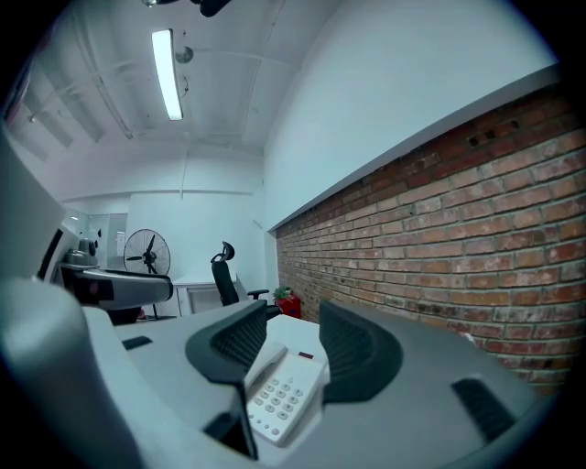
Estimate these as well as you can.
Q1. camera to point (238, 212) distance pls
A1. 221.6 centimetres.

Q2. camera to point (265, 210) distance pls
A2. 232.0 centimetres.

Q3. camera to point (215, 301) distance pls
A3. 182.4 centimetres.

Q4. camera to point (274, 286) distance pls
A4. 211.8 centimetres.

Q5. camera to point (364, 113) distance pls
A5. 47.7 centimetres.

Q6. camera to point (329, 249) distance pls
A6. 99.4 centimetres.

